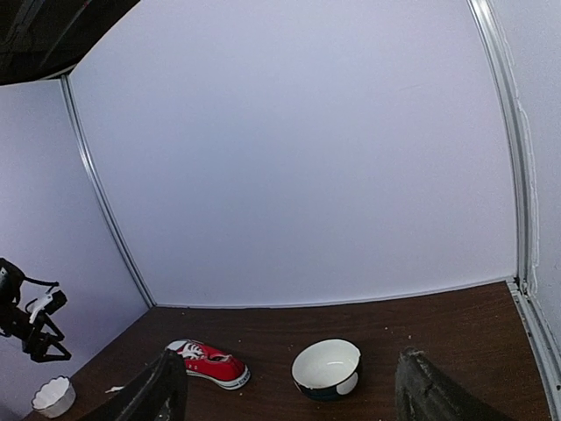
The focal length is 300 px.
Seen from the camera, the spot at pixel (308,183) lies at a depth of 63.3 cm.
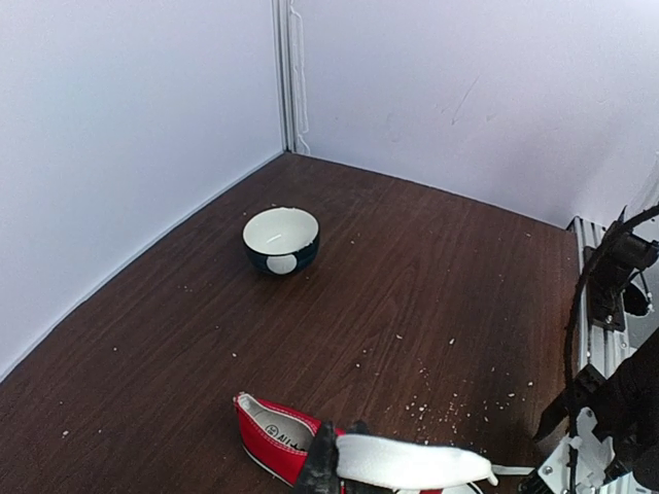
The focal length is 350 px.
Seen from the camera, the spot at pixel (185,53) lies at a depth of 50.8 cm.
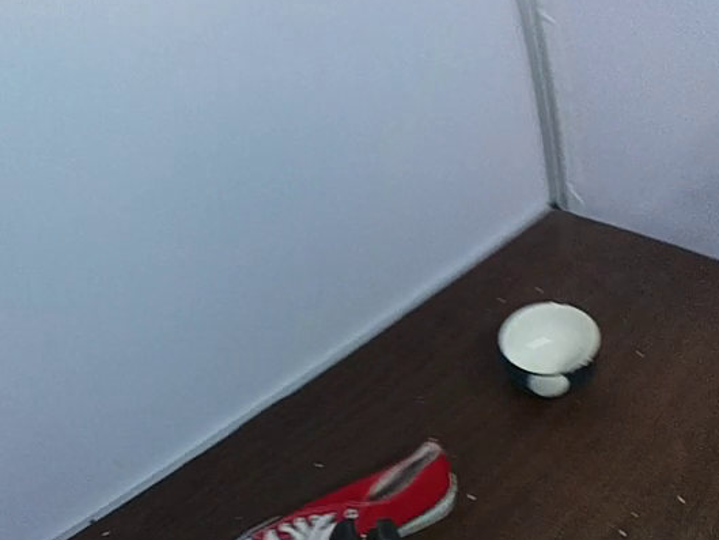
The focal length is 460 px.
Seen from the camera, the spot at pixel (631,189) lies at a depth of 70.4 cm.
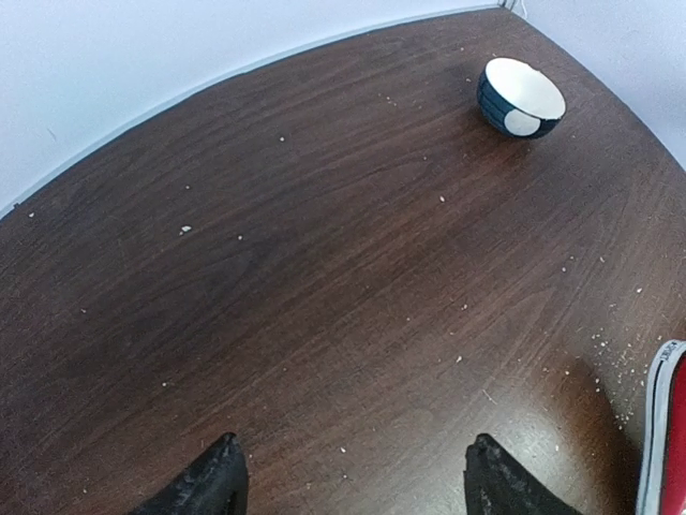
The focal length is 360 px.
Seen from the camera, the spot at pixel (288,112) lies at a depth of 38.1 cm.
